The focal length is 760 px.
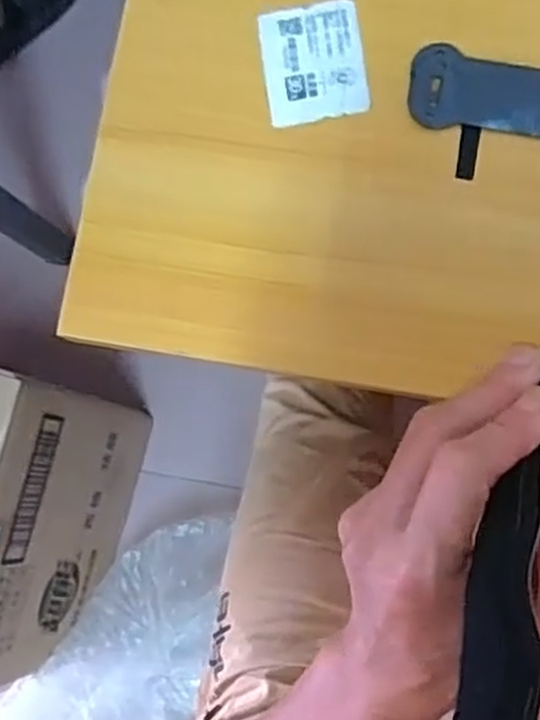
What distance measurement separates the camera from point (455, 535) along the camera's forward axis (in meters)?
0.210

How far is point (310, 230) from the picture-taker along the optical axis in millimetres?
375

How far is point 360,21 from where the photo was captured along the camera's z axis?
15.33 inches

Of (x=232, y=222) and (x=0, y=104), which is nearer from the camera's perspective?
(x=232, y=222)

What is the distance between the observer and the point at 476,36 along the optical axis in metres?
0.374

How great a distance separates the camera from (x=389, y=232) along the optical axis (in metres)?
0.370

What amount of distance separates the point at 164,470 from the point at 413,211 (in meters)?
0.611

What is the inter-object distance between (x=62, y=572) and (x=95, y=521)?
2.66 inches

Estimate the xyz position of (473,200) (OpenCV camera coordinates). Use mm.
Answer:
(98, -76, 367)

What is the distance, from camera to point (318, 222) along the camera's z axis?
375 mm

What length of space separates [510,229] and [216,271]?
14.2 centimetres

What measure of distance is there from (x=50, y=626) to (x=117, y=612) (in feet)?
0.222

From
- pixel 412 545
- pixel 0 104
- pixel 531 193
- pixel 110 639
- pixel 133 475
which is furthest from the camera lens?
pixel 0 104

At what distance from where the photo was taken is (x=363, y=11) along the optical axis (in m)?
0.390

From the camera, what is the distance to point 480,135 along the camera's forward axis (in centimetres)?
37.0

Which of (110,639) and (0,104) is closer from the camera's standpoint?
(110,639)

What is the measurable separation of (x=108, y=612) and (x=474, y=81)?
2.023 feet

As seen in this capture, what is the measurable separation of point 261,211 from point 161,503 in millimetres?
598

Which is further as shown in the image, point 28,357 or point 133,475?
point 28,357

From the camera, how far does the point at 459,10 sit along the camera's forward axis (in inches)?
14.91

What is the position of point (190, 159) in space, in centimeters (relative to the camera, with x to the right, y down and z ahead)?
(-3.6, -9.5, 38.9)

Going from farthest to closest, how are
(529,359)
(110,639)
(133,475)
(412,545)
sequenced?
1. (133,475)
2. (110,639)
3. (529,359)
4. (412,545)

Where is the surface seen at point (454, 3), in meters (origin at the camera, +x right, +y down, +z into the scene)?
(0.090, -0.170, 0.380)
